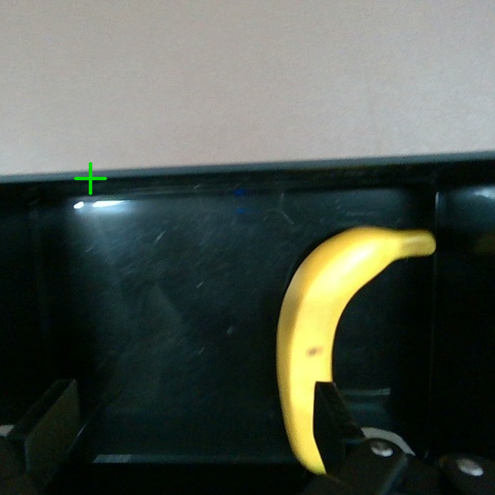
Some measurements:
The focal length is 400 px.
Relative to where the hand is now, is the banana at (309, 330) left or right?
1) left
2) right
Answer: 2
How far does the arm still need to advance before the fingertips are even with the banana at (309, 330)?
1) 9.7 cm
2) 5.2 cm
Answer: 1
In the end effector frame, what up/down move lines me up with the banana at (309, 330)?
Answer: 0.3 cm up
